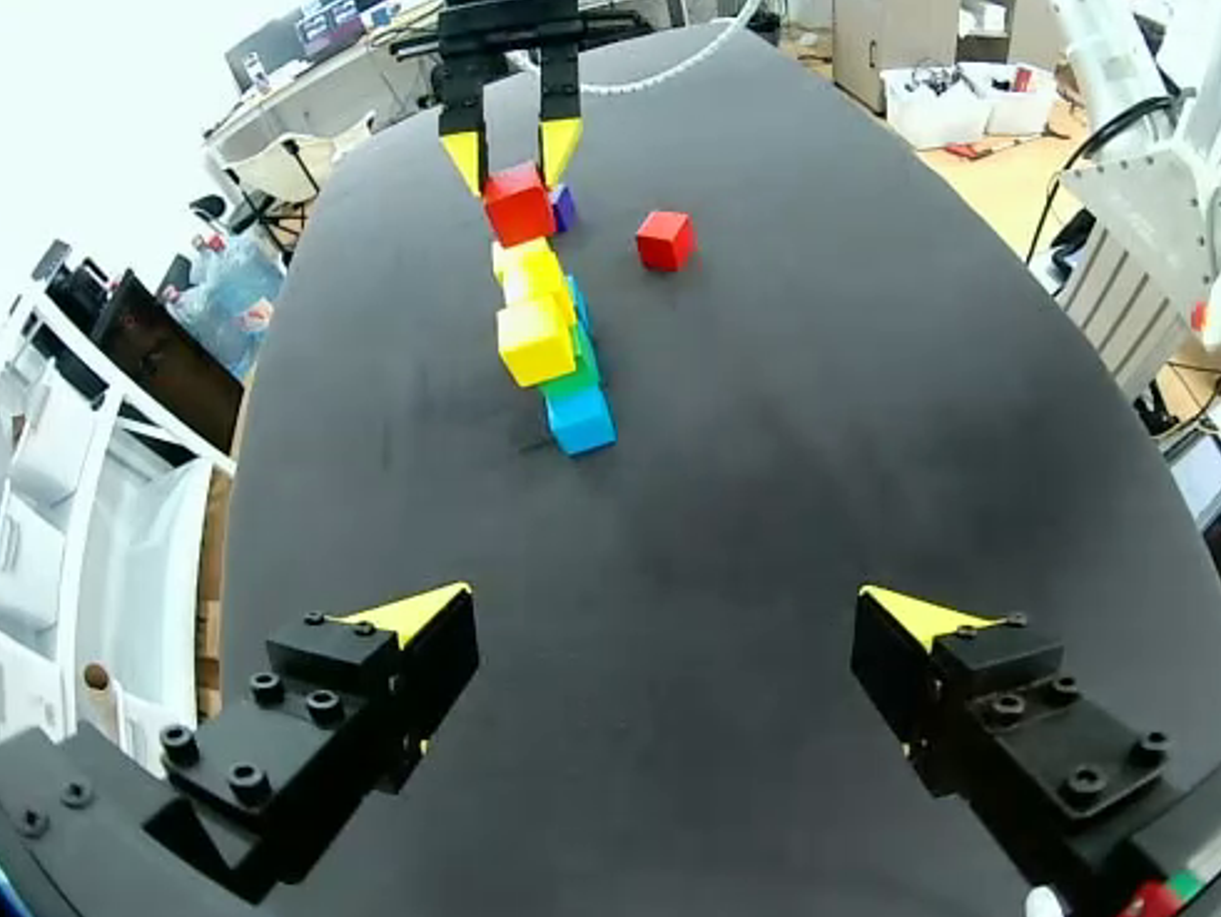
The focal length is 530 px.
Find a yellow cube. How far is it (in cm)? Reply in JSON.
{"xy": [534, 340], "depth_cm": 24.3}
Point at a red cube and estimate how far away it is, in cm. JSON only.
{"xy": [519, 210], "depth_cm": 24.7}
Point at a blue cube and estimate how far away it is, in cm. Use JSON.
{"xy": [579, 417], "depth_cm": 28.6}
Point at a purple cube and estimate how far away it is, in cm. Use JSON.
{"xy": [569, 210], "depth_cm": 42.4}
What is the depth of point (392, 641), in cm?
7.5
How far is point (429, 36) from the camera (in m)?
0.22
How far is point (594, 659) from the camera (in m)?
0.24
